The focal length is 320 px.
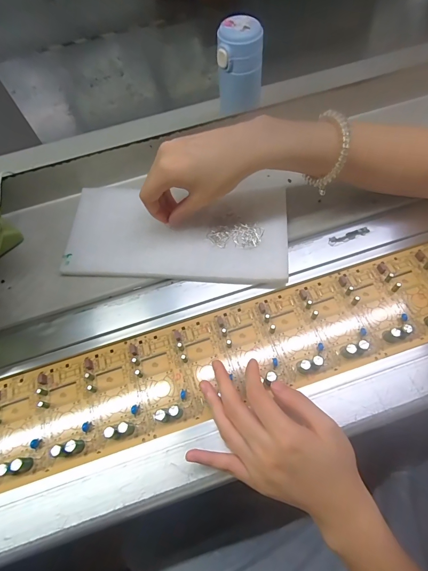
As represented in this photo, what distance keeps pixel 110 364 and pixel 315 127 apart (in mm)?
295

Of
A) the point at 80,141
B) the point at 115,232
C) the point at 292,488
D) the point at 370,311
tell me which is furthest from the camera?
the point at 80,141

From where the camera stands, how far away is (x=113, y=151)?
0.368m

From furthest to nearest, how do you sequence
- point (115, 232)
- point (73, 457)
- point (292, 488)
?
point (115, 232) → point (73, 457) → point (292, 488)

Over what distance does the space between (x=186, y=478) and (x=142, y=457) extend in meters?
0.041

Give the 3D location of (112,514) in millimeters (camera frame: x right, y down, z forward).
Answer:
(-79, 178, 250)

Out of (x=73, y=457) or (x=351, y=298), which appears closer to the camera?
(x=73, y=457)

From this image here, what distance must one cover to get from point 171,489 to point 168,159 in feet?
0.891

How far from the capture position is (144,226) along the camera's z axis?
0.359m

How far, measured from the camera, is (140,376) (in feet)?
1.002

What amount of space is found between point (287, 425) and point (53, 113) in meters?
2.190

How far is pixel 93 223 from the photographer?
1.228 ft

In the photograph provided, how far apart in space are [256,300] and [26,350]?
23.6cm

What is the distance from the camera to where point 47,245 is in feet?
1.210

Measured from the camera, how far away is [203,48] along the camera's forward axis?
2.334m

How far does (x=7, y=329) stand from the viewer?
329mm

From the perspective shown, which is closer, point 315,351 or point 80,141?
point 315,351

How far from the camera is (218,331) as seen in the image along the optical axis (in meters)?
0.319

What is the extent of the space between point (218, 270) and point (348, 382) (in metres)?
0.159

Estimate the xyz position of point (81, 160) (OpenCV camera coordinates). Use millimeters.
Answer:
(-149, -141, 365)

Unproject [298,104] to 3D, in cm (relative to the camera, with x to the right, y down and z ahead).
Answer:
(19.6, -41.7, 73.6)

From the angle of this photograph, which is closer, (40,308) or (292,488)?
(292,488)

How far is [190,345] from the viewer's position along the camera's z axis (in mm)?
315
